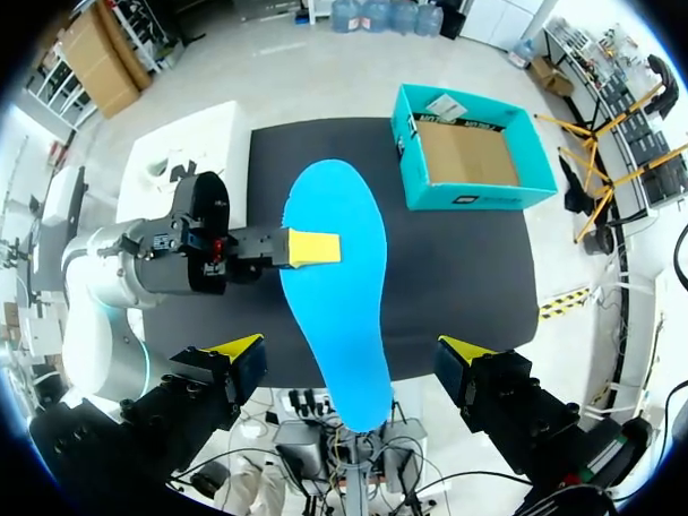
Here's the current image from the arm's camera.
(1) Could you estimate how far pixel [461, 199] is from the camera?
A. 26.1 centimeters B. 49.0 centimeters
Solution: B. 49.0 centimeters
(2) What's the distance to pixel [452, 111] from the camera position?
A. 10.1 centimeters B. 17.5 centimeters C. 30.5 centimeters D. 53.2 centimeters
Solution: D. 53.2 centimeters
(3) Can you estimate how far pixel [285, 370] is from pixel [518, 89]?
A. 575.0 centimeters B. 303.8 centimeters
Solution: B. 303.8 centimeters
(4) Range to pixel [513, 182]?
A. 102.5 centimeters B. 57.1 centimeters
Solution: B. 57.1 centimeters
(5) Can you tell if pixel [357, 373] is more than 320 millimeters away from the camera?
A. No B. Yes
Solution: A. No
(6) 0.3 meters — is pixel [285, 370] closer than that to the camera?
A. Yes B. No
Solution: B. No
